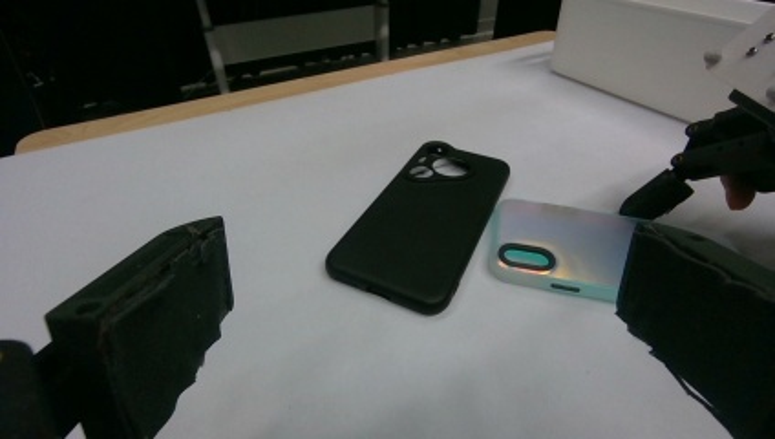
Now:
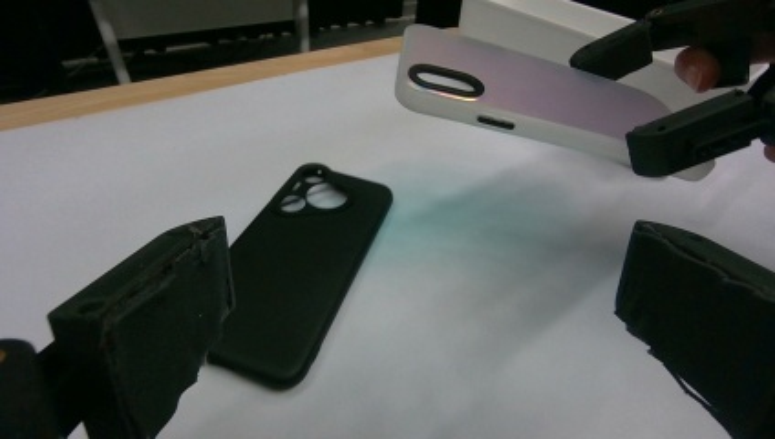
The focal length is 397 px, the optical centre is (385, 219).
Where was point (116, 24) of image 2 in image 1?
[223, 52]
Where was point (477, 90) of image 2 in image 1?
moved
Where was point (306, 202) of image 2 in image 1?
[433, 171]
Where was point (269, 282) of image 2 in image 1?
[411, 231]
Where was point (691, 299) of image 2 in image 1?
on the gripper
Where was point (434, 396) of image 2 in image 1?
[570, 330]
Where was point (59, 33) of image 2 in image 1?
[179, 63]
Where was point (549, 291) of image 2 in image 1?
hidden
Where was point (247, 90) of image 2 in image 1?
[363, 87]
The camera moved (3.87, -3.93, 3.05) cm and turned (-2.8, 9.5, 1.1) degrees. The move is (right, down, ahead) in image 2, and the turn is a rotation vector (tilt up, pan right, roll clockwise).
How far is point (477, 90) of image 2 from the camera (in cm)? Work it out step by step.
Same point in image 1: it moved, so can't triangulate
Depth by eye ≈ 16.4 cm
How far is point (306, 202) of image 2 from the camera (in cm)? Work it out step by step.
Same point in image 1: (433, 171)
Lens distortion: small
Without the rotation = (433, 171) rotated by (2.8, -9.5, -1.1) degrees = (366, 151)
Shift in x = 366 − 306 = 60 px
Pixels from centre = 366 − 385 = -19 px
Depth = (focal length × move right − pixels from centre × move ahead) / shift = (397 × 3.87 − (-19) × 3.05) / 60 = (1536.39 − (-57.95)) / 60 = 1594.34 / 60 = 26.6 cm
